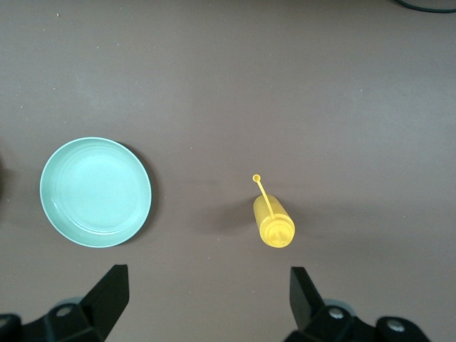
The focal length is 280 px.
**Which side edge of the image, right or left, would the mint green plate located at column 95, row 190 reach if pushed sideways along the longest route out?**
Right

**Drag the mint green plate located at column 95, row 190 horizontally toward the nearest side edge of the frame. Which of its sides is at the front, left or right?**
Left

